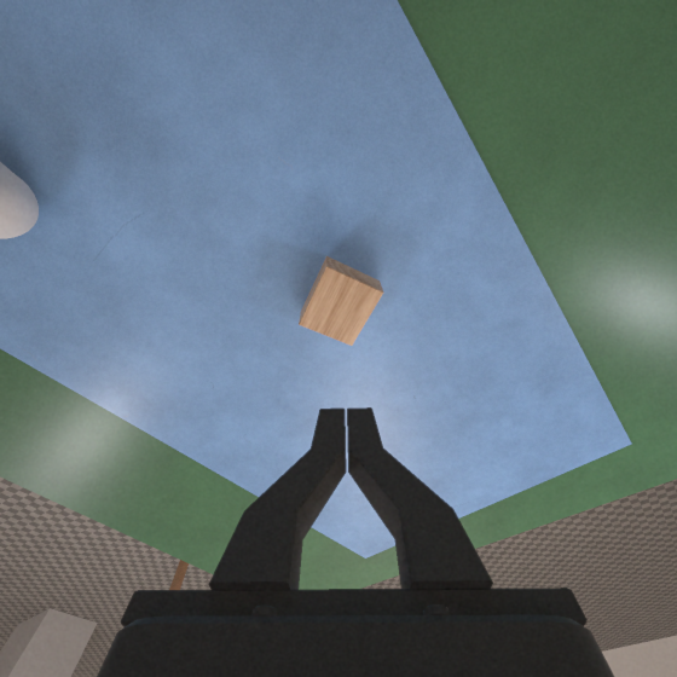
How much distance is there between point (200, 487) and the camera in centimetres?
30.6

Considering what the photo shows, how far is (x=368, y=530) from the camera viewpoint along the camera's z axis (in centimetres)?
35.1

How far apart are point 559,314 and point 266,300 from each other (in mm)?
199

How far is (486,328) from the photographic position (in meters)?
0.218

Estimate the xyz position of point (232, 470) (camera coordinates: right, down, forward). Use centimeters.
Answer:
(-9.9, 12.4, 29.2)

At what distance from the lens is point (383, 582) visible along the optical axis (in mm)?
1984

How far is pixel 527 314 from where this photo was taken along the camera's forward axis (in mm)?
213

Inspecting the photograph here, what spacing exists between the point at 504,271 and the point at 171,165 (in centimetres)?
20.1

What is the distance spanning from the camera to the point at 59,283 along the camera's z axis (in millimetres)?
193

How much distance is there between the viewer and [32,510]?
149.4 cm

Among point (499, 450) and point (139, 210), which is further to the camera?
point (499, 450)

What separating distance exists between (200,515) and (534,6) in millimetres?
450

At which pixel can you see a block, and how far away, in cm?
(340, 301), 18.3 cm

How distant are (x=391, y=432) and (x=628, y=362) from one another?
7.46 inches

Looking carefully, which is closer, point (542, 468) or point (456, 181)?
point (456, 181)

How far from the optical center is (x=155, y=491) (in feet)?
1.007

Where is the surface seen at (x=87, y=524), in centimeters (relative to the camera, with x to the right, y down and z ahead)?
(-126.2, 93.3, 156.4)

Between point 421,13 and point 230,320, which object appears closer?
point 421,13
